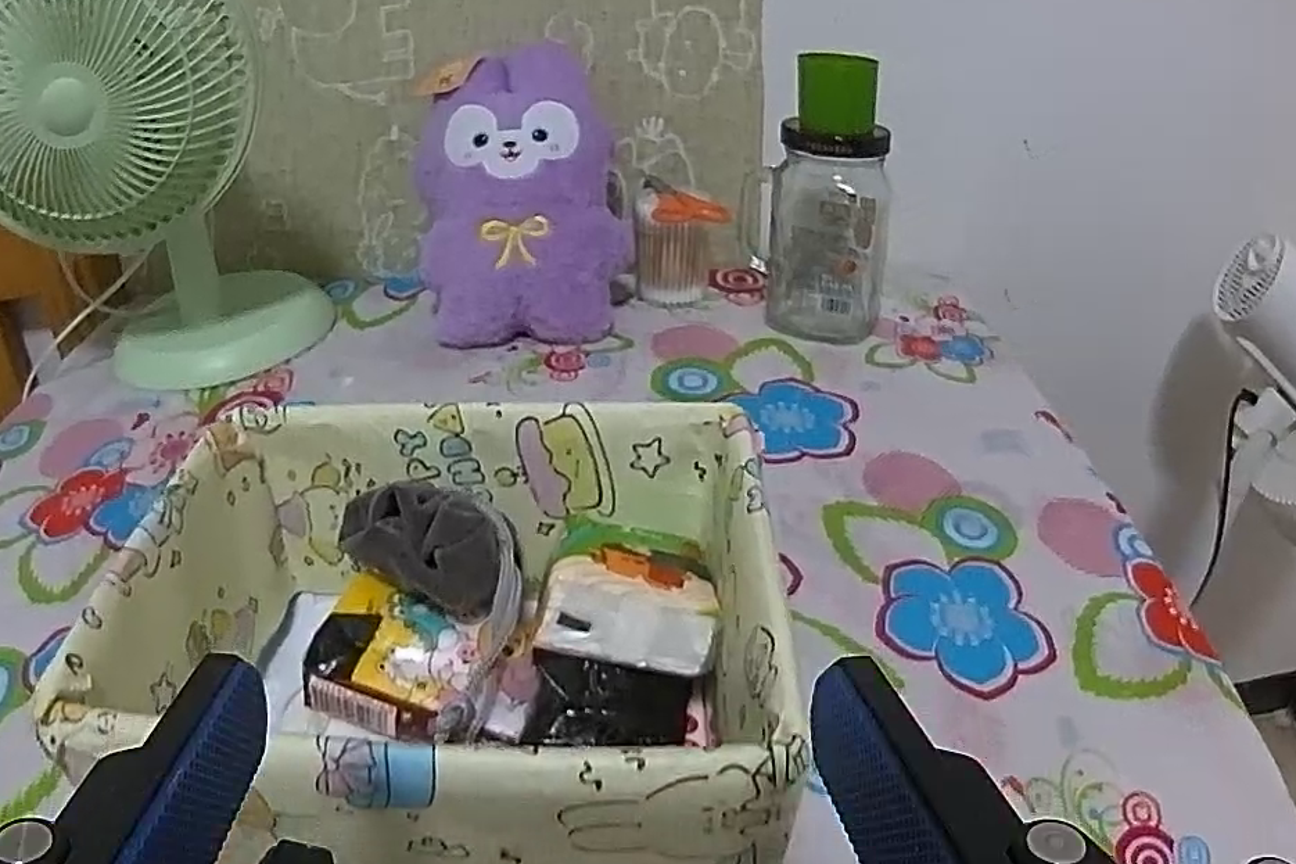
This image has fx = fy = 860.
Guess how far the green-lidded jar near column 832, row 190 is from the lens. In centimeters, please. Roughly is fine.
~49 centimeters
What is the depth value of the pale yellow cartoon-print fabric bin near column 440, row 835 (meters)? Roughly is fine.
~0.19 meters
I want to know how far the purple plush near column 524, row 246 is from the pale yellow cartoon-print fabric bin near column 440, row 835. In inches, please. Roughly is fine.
~16 inches
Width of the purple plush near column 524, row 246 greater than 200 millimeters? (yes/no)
no
